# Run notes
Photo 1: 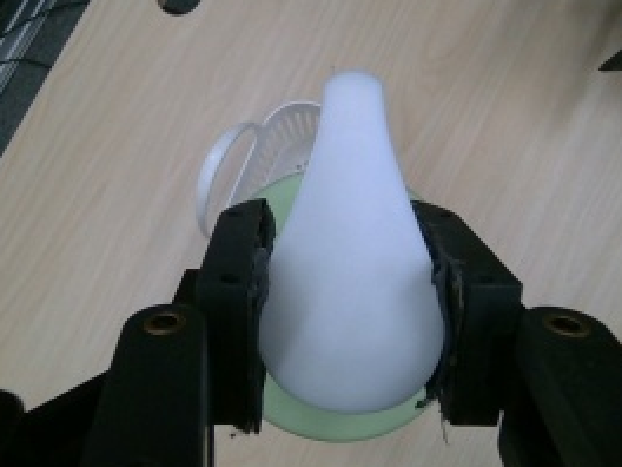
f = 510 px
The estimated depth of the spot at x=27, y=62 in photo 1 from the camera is 1.210 metres.
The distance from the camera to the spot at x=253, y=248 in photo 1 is 0.089 metres.
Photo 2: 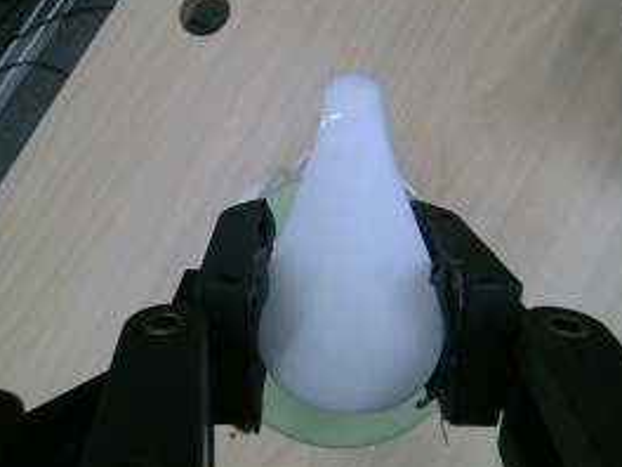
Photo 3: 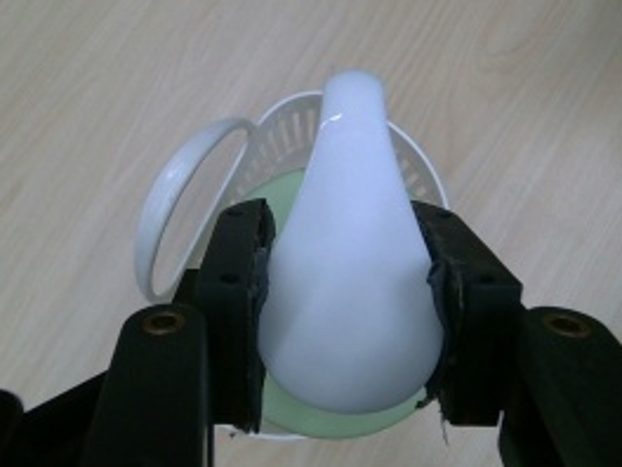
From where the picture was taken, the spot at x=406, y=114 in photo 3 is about 0.342 metres away.
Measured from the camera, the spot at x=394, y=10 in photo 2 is 0.459 metres away.
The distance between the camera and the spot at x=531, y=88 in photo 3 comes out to 0.343 metres.
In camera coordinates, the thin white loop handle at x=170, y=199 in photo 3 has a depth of 0.178 metres.
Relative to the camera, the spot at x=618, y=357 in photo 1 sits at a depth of 0.066 metres.
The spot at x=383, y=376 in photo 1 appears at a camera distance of 0.087 metres.
